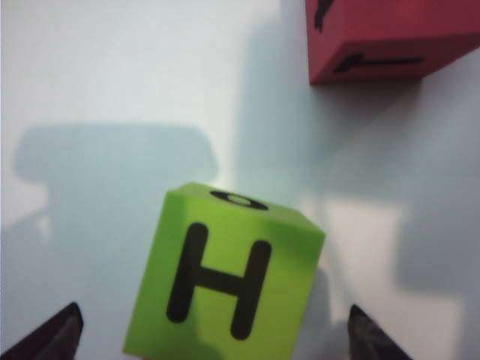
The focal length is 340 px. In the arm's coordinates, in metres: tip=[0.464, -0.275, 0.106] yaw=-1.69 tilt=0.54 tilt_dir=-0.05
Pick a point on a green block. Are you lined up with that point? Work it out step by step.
Green block: pixel (230, 270)
Where the gripper would land: (216, 307)
Gap right in the image: about 0.004 m
Gap up in the image: about 0.011 m
Image right, in the arm's axes = (cos(yaw), sin(yaw)) = (cos(-1.69), sin(-1.69)) = (-0.119, -0.993)
Image up, in the arm's axes = (-sin(yaw), cos(yaw)) = (0.993, -0.119)
Move = gap right * image right + gap up * image up = 0.004 * (-0.119, -0.993) + 0.011 * (0.993, -0.119) = (0.010, -0.005) m
Target = tip + move = (0.464, -0.275) + (0.010, -0.005) = (0.474, -0.280) m
Distance to move = sqrt(0.010^2 + (-0.005)^2) = 0.011 m
Lined up (within 0.02 m)? 0.011 < 0.02, so yes
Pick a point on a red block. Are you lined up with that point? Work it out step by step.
Red block: pixel (361, 39)
Where the gripper would land: (216, 307)
Gap right in the image: about 0.041 m
Gap up in the image: about 0.079 m
Image right, in the arm's axes = (cos(yaw), sin(yaw)) = (cos(-1.69), sin(-1.69)) = (-0.119, -0.993)
Image up, in the arm's axes = (-sin(yaw), cos(yaw)) = (0.993, -0.119)
Move = gap right * image right + gap up * image up = 0.041 * (-0.119, -0.993) + 0.079 * (0.993, -0.119) = (0.074, -0.050) m
Target = tip + move = (0.464, -0.275) + (0.074, -0.050) = (0.538, -0.325) m
Distance to move = sqrt(0.074^2 + (-0.050)^2) = 0.089 m
Lined up (within 0.02 m)? 0.089 >= 0.02, so no
